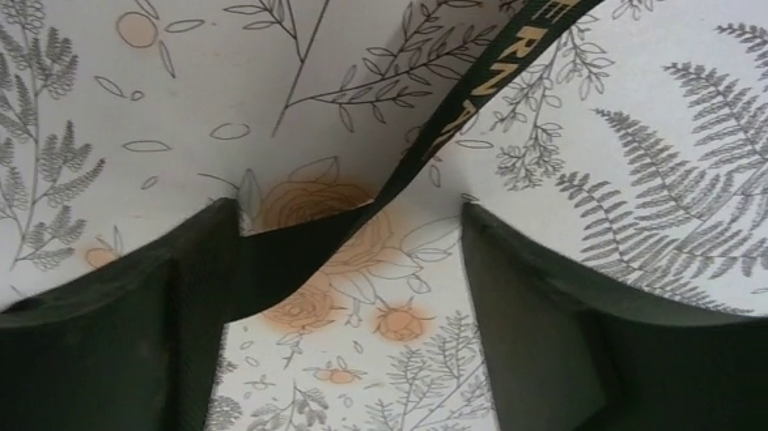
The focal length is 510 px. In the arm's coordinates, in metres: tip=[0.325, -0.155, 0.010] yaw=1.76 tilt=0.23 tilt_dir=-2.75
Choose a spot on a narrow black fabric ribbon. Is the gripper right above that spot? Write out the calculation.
Narrow black fabric ribbon: pixel (289, 254)
Where the gripper would land: (349, 206)
Error right in the image: about -0.018 m
Error up in the image: about -0.017 m
Image right, in the arm's axes = (cos(yaw), sin(yaw)) = (cos(1.76), sin(1.76)) = (-0.188, 0.982)
Image up, in the arm's axes = (-sin(yaw), cos(yaw)) = (-0.982, -0.188)
Move = error right * image right + error up * image up = -0.018 * (-0.188, 0.982) + (-0.017) * (-0.982, -0.188) = (0.020, -0.014) m
New position = tip + move = (0.325, -0.155) + (0.020, -0.014) = (0.345, -0.169) m
Distance to move = sqrt(0.020^2 + (-0.014)^2) = 0.024 m
Lined up (within 0.02 m)? 0.024 >= 0.02, so no
